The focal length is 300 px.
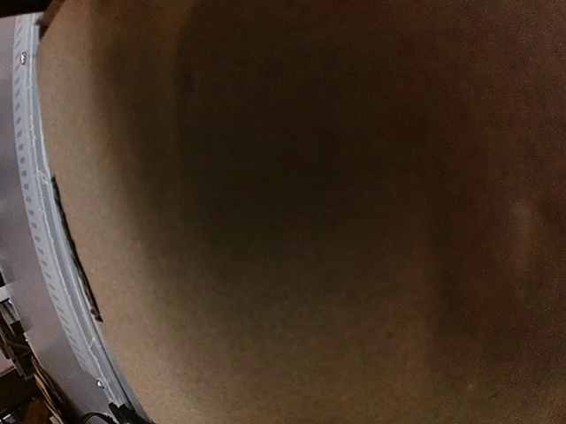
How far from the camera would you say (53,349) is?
291 mm

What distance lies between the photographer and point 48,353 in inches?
12.92

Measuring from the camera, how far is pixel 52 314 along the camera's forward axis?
0.234 metres

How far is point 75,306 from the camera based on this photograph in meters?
0.185

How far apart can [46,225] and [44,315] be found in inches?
6.70

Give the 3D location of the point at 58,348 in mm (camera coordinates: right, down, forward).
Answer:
(-274, 168, 269)

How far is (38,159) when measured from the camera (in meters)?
0.158

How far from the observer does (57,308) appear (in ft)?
0.704

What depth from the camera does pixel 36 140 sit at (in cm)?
15.5

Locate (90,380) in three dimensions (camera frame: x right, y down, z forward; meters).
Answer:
(-0.202, 0.177, 0.235)

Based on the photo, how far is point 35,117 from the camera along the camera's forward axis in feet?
0.494

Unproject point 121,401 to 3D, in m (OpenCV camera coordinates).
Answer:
(-0.147, 0.173, 0.208)

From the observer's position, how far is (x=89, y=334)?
0.619 feet
